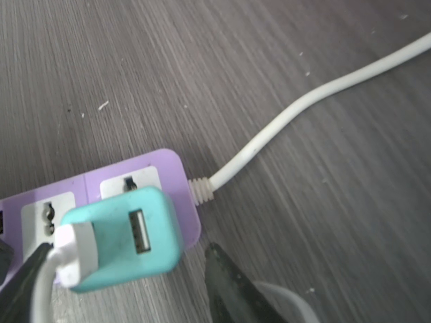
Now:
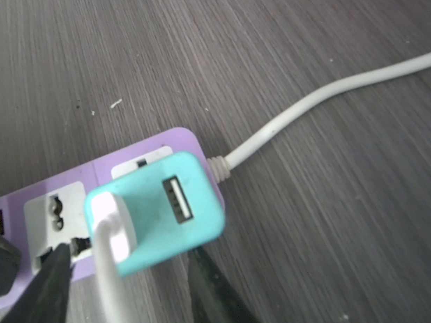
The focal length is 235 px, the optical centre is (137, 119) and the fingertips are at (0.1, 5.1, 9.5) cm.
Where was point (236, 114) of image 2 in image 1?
[212, 108]
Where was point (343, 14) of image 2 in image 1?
[312, 9]
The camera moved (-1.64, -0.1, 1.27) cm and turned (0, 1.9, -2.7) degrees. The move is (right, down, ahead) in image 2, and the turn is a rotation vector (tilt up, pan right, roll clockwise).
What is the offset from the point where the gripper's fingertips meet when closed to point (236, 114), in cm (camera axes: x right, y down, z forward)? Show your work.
In image 1: (212, 108)
Lens distortion: small
With the camera's turn undone = (212, 108) rotated by (0, -1.9, 2.7) degrees = (204, 111)
Parallax in x = 204 - 236 = -32 px
Pixels from centre = 204 - 137 = 67 px
Depth = (focal length × move right - pixels from centre × move ahead) / parallax = (235 × (-1.64) - 67 × 1.27) / (-32) = (-385.4 - 85.09) / (-32) = -470.49 / (-32) = 14.7 cm
Right of the camera = (x - centre x) × depth / focal length = (236 - 137) × 14.7 / 235 = 6.2 cm
Down from the camera = (y - centre y) × depth / focal length = (114 - 119) × 14.7 / 235 = -0.3 cm
From the fingertips = (right, down, depth) - fingertips = (6.2, -0.3, 14.7) - (0.1, 5.1, 9.5) = (6.1, -5.4, 5.2) cm
Between the fingers? no
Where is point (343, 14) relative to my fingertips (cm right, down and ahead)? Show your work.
In image 1: (312, 9)
Lens distortion: small
With the camera's turn undone = (312, 9) rotated by (0, -1.9, 2.7) degrees = (305, 20)
Parallax in x = 305 - 343 = -38 px
Pixels from centre = 305 - 137 = 168 px
Depth = (focal length × move right - pixels from centre × move ahead) / parallax = (235 × (-1.64) - 168 × 1.27) / (-38) = (-385.4 - 213.36) / (-38) = -598.76 / (-38) = 15.8 cm
Right of the camera ≈ 13.9 cm
Down from the camera ≈ -6.6 cm
From the fingertips = (right, down, depth) - fingertips = (13.9, -6.6, 15.8) - (0.1, 5.1, 9.5) = (13.8, -11.7, 6.3) cm
Between the fingers? no
